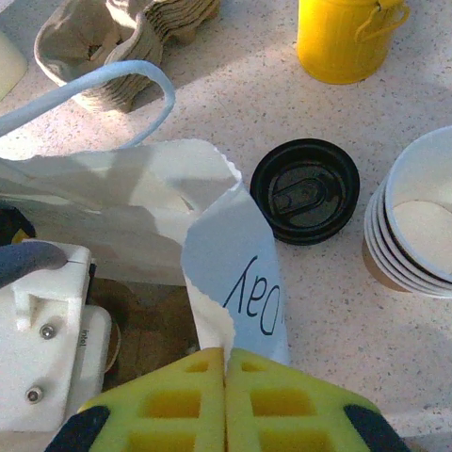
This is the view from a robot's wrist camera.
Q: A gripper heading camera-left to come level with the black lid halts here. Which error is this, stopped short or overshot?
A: overshot
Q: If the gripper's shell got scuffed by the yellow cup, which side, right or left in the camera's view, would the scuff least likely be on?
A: left
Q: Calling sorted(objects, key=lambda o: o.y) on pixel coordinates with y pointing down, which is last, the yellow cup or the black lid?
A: the black lid
